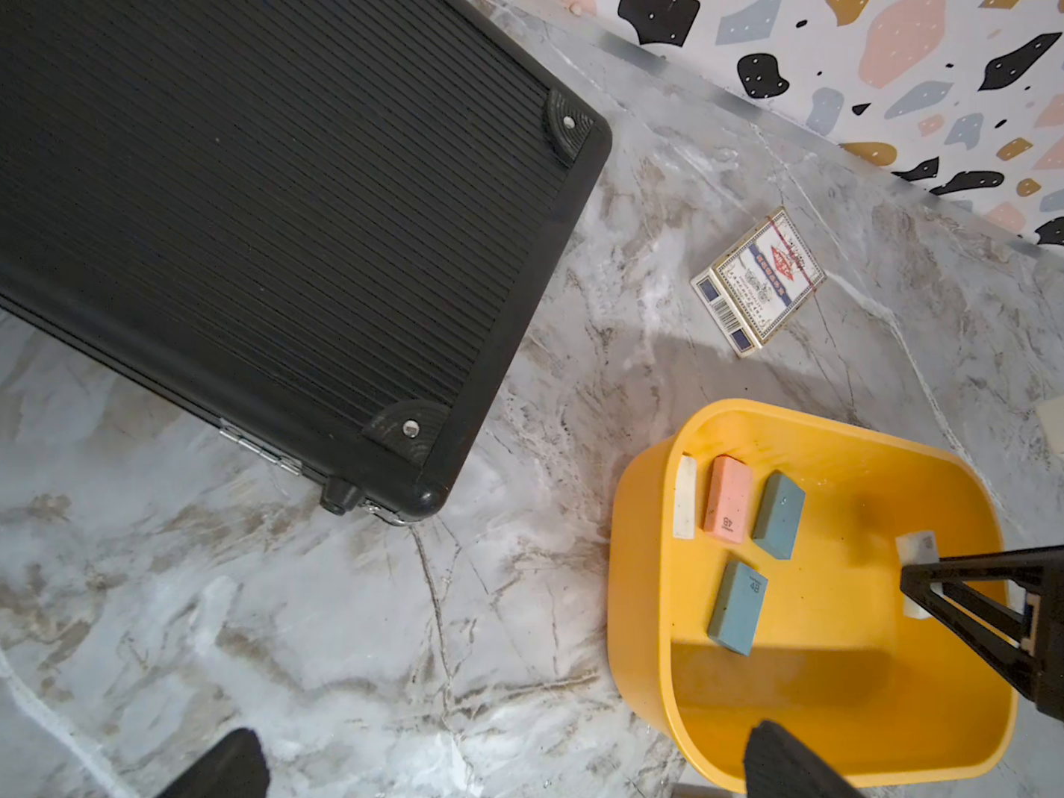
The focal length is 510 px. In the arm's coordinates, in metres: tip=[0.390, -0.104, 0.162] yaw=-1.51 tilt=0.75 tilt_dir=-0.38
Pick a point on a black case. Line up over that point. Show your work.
Black case: pixel (186, 232)
Spot straight below the gripper: (386, 646)
Error right in the image ≈ -0.083 m
Error up in the image ≈ 0.138 m
Image right, in the arm's axes = (cos(yaw), sin(yaw)) = (cos(-1.51), sin(-1.51)) = (0.061, -0.998)
Image up, in the arm's axes = (-sin(yaw), cos(yaw)) = (0.998, 0.061)
Move = error right * image right + error up * image up = -0.083 * (0.061, -0.998) + 0.138 * (0.998, 0.061) = (0.133, 0.091) m
Target = tip + move = (0.390, -0.104) + (0.133, 0.091) = (0.523, -0.013) m
Length of the move = sqrt(0.133^2 + 0.091^2) = 0.161 m
Lined up before the move (within 0.02 m)? 0.161 >= 0.02, so no
